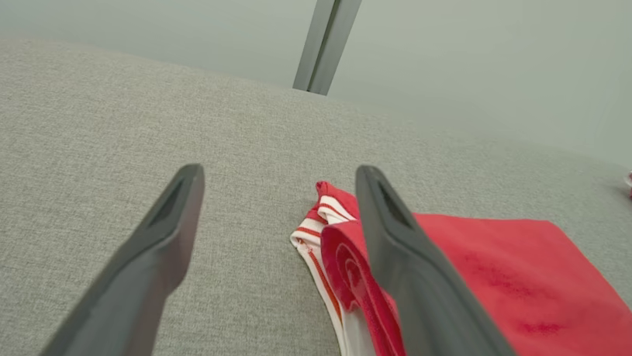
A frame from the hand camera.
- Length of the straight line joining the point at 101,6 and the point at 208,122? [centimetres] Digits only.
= 48.2
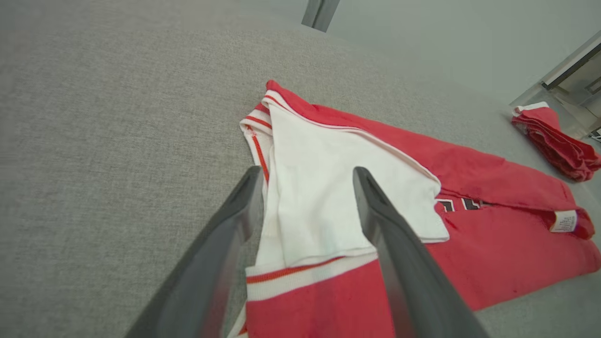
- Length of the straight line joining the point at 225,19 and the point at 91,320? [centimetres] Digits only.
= 30.0
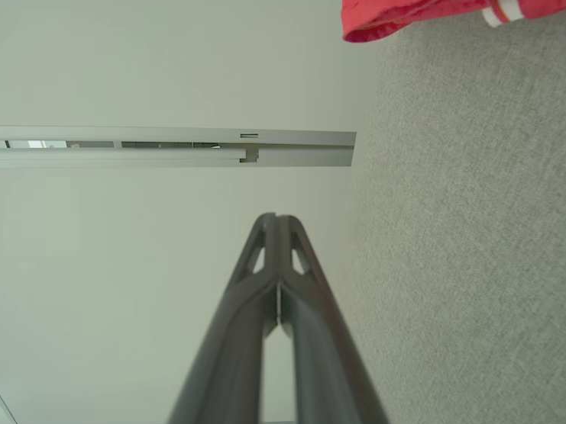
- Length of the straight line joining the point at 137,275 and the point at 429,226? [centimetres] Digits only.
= 46.4
